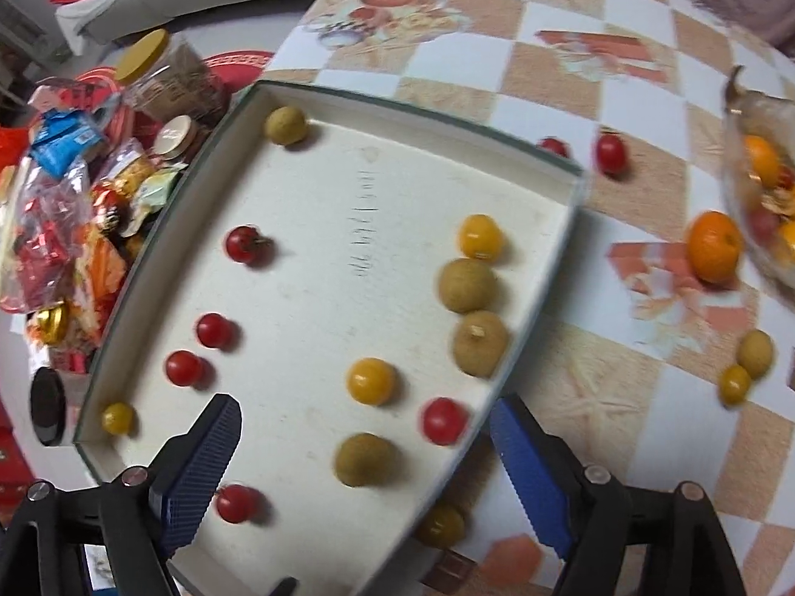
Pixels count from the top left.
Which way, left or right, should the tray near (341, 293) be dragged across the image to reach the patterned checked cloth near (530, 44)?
Right

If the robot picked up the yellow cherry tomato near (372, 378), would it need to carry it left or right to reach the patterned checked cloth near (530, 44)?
Right

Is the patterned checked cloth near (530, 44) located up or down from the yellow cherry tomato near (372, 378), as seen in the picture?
Up

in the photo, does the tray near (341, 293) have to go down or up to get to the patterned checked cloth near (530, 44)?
Up

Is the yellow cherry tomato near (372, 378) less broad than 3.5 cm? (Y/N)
Y

